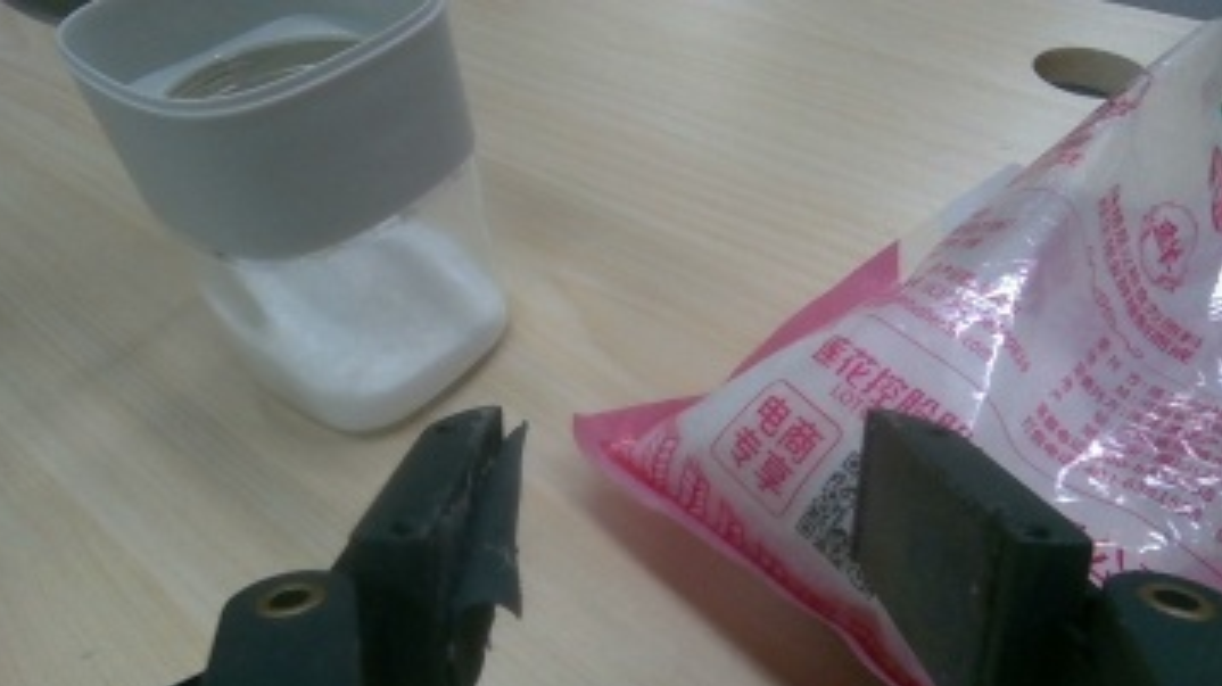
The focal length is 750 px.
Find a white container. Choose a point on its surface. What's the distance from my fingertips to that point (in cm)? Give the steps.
Where the fingertips would meet: at (671, 452), depth ≈ 11.2 cm
White container: at (281, 110), depth ≈ 14.2 cm
Ahead = object depth − fingertip depth = 14.2 − 11.2 = 3.0 cm
Right of the fingertips ≈ -7.3 cm
Down from the fingertips ≈ -6.4 cm
Straight-line distance = √(ahead² + right² + down²) = √(3.0² + (-7.3)² + (-6.4)²) = 10.2 cm
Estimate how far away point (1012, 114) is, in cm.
31.8
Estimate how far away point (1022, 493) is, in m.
0.075
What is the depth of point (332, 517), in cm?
20.1
